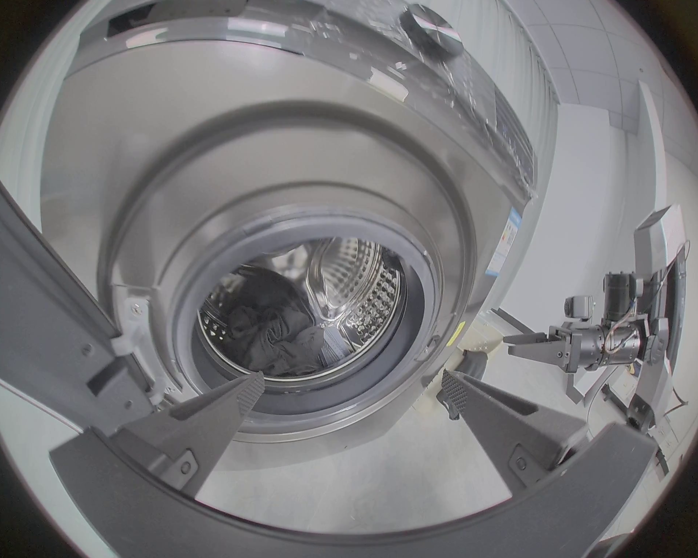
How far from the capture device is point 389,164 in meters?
0.14

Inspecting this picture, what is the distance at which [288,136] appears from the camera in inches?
3.96

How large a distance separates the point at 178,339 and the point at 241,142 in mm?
165

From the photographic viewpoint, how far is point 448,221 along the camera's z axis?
18.6cm

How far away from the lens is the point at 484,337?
0.73 m

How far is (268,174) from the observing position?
4.30 inches

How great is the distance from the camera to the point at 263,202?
0.383ft

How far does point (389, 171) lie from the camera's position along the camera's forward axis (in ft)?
0.45

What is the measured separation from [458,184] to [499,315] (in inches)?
100.26

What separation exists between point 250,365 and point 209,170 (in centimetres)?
32.9

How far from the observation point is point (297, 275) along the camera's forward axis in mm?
462

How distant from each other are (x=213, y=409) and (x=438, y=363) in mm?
396

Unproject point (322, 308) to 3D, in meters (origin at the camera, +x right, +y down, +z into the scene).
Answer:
(-0.075, 0.084, 0.531)

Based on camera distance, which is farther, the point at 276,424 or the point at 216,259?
the point at 276,424

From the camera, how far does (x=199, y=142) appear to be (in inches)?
3.12

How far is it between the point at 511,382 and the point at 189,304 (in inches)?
59.78

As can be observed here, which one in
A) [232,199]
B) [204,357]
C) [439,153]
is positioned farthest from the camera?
[204,357]

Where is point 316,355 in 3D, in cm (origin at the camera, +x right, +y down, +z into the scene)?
(-7.7, 17.8, 42.3)

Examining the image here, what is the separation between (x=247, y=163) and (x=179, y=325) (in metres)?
0.14

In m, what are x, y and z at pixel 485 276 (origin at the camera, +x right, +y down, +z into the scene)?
(0.220, -0.004, 0.264)

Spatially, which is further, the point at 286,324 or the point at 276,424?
the point at 286,324

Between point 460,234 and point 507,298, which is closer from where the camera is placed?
point 460,234

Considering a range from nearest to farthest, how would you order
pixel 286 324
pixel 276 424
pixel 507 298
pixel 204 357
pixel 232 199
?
pixel 232 199
pixel 204 357
pixel 276 424
pixel 286 324
pixel 507 298
